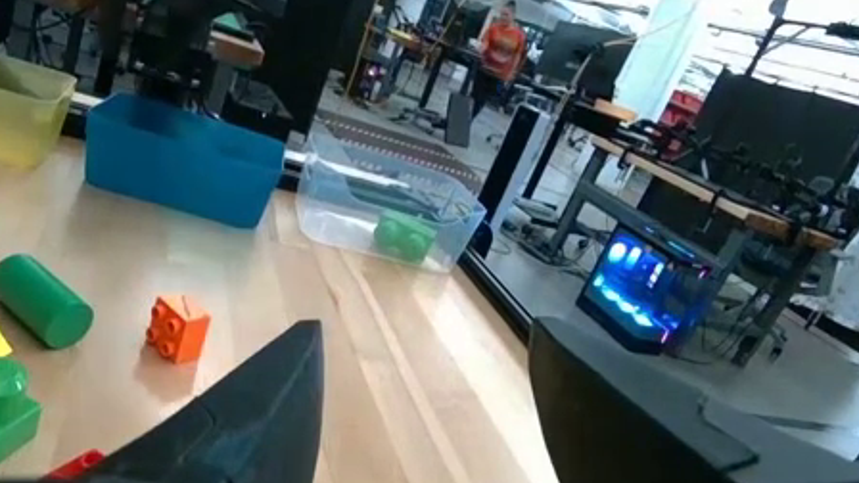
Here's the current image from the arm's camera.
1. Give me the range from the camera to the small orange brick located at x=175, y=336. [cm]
37.7 centimetres
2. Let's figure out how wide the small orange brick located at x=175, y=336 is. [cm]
3.4 centimetres
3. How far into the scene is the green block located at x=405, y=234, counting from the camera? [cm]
66.4 centimetres
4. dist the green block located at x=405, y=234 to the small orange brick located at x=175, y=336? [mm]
335 millimetres
